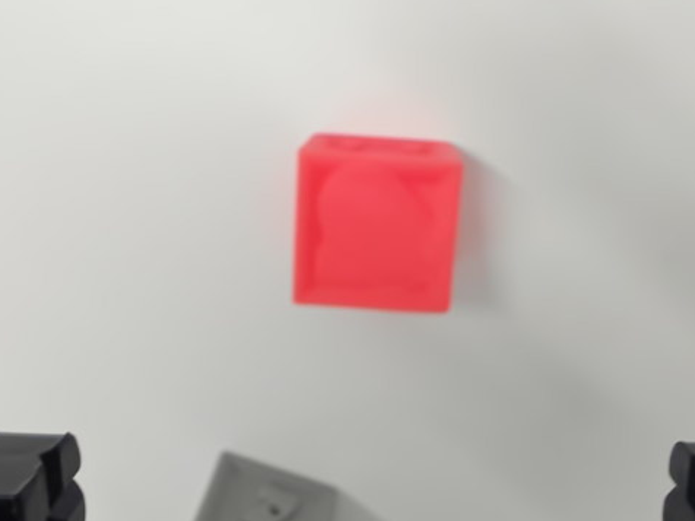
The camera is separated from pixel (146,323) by 0.31 m.
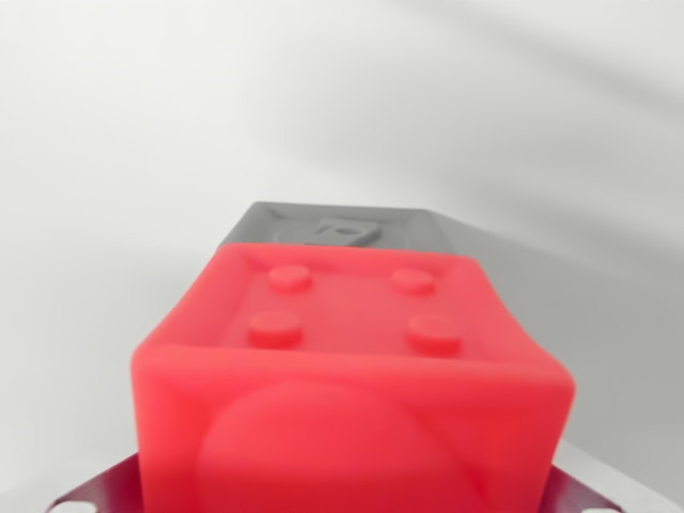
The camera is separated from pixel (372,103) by 0.16 m.
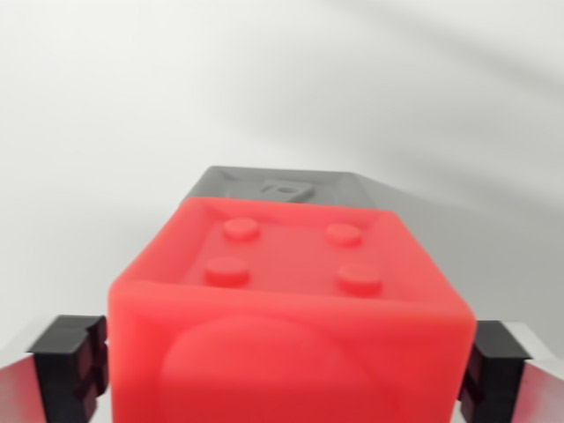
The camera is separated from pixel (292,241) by 0.09 m.
